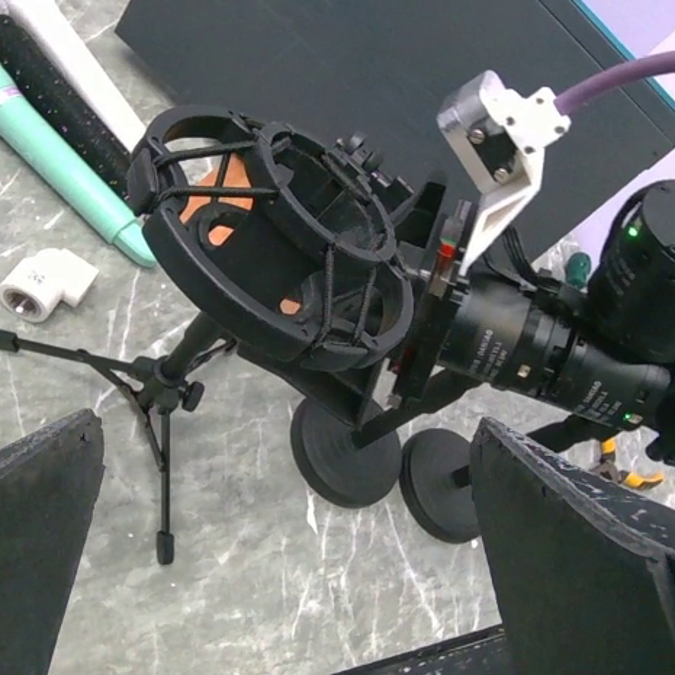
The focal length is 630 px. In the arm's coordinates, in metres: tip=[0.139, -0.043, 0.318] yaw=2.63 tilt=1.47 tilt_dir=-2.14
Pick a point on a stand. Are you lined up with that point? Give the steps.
Stand: at (166, 392)
Where the gripper would land if lowered straight down: (20, 615)
Offset right in the image ≈ 0.045 m
Offset up in the image ≈ 0.136 m
Image right, in the arm's axes = (cos(yaw), sin(yaw)) = (cos(2.63), sin(2.63)) = (-0.872, 0.490)
Image up, in the arm's axes = (-sin(yaw), cos(yaw)) = (-0.490, -0.872)
Move = offset right * image right + offset up * image up = 0.045 * (-0.872, 0.490) + 0.136 * (-0.490, -0.872) = (-0.106, -0.097) m
New position = tip + move = (0.139, -0.043) + (-0.106, -0.097) = (0.033, -0.140) m
Length of the move = sqrt((-0.106)^2 + (-0.097)^2) = 0.144 m
Lined up (within 0.02 m)? 0.144 >= 0.02, so no
